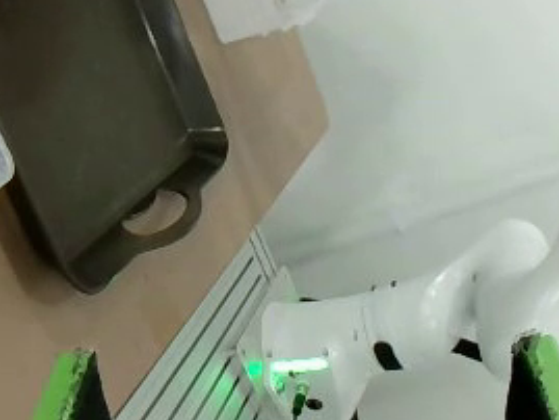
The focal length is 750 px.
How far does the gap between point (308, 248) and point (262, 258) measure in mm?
914

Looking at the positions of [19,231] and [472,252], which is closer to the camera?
[19,231]

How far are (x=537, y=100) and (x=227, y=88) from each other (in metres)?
1.184

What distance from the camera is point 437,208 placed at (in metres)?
1.927

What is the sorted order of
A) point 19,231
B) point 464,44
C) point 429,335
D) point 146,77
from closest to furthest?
point 19,231 → point 146,77 → point 429,335 → point 464,44

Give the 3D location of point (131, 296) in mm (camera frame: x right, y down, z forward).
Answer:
(-104, 62, 523)

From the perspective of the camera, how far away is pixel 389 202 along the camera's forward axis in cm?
195.1

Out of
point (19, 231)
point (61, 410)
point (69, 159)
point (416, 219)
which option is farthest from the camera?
point (416, 219)

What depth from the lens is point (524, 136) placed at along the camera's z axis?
1779mm

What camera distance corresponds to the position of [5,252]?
418mm

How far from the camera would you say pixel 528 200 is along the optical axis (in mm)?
1853

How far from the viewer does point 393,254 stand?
2.007 metres

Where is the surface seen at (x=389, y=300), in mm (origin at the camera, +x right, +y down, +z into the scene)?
(149, 124, 1012)

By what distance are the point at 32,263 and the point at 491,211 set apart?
63.91 inches

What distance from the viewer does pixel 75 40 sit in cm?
52.7

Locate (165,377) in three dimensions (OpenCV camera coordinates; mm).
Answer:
(-126, 187, 817)

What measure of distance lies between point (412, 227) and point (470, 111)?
1.171ft

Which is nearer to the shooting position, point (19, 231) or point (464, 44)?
point (19, 231)

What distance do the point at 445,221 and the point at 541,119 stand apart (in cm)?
37.0

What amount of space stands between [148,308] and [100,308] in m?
0.057

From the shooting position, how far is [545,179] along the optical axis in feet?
5.960

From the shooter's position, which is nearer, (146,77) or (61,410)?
(61,410)

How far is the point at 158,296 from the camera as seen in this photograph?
0.554 m
